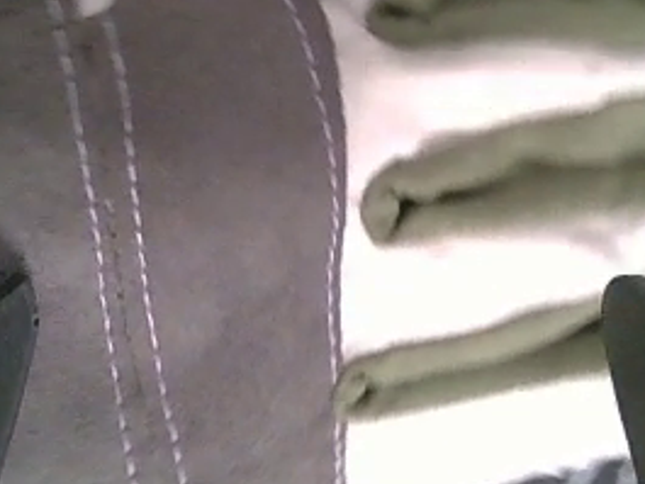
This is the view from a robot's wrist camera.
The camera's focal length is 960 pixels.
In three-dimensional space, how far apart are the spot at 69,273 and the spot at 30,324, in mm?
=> 12
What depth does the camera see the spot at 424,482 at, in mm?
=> 201
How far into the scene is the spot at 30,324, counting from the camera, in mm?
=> 148
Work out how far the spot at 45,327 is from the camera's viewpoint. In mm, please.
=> 145
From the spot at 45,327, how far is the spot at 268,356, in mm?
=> 39
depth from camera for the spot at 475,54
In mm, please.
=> 157
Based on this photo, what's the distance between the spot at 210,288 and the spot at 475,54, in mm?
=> 58
